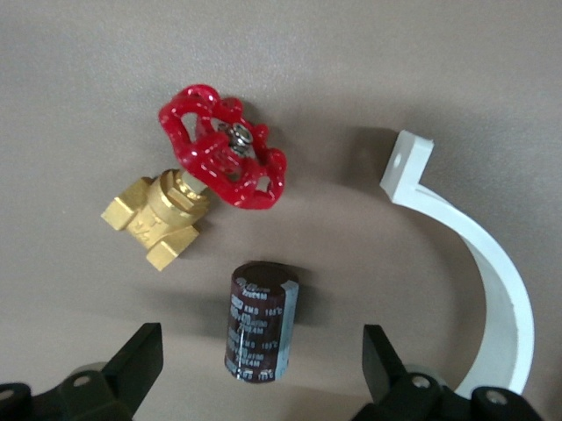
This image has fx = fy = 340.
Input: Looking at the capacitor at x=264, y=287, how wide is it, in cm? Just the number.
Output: 2.8
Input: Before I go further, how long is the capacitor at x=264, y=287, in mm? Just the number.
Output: 53
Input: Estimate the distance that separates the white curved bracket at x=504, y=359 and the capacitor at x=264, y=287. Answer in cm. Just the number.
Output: 11.3
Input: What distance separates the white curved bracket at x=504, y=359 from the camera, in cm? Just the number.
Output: 15.1
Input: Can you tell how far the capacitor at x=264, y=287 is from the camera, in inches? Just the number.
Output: 5.5
